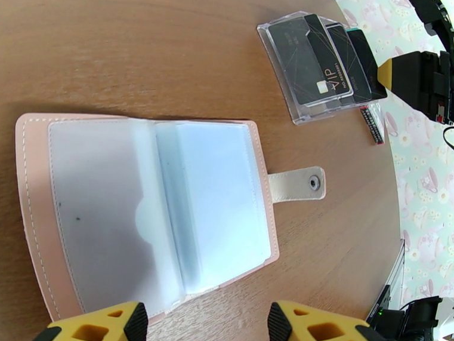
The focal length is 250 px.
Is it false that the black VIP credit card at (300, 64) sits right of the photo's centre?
no
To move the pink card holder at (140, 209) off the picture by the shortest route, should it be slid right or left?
left
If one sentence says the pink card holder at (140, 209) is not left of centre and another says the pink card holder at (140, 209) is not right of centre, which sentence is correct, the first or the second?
the second
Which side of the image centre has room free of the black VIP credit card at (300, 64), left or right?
left
